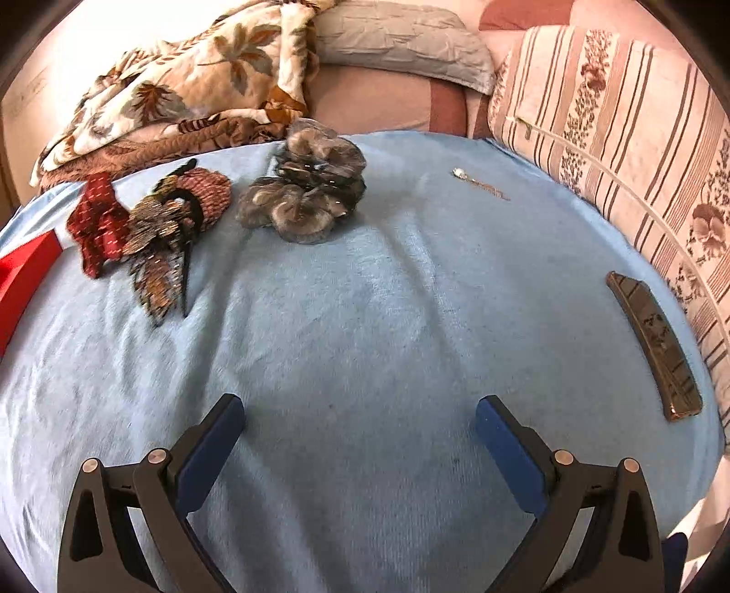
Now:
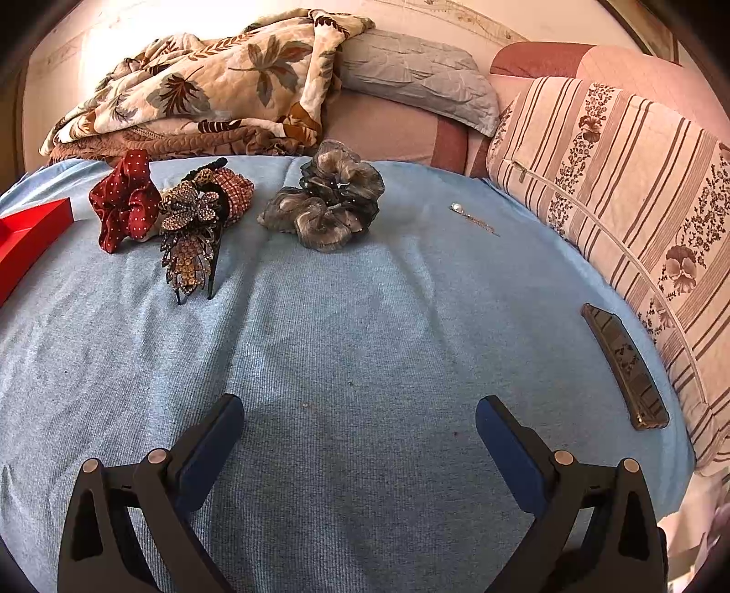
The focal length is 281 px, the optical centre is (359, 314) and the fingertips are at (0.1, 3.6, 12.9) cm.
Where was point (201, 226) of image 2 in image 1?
[166, 241]
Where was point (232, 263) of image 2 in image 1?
[206, 274]
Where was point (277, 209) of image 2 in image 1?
[250, 204]
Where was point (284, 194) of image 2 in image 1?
[256, 186]
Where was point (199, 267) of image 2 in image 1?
[169, 286]
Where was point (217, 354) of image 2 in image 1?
[189, 383]
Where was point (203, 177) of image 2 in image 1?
[167, 186]
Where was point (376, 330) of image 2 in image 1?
[363, 336]
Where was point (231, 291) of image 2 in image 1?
[203, 308]
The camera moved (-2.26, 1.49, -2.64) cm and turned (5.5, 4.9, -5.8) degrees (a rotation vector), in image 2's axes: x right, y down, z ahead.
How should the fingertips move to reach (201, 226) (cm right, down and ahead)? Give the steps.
In image 1: (166, 241)
Lens distortion: too large to triangulate
Depth ≈ 15.8 cm
Right of the camera ≈ -10.5 cm
Down from the camera ≈ -5.8 cm
Offset = (right, down, depth) - fingertips = (-10.5, -5.8, 15.8) - (0.1, 3.6, 12.9) = (-10.6, -9.4, 2.9) cm
Between the fingers? no
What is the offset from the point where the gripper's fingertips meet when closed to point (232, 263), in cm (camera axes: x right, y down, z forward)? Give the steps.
In image 1: (206, 274)
Lens distortion: too large to triangulate
Depth ≈ 19.6 cm
Right of the camera ≈ -9.7 cm
Down from the camera ≈ -3.9 cm
Offset = (right, down, depth) - fingertips = (-9.7, -3.9, 19.6) - (0.1, 3.6, 12.9) = (-9.8, -7.5, 6.7) cm
Between the fingers? no
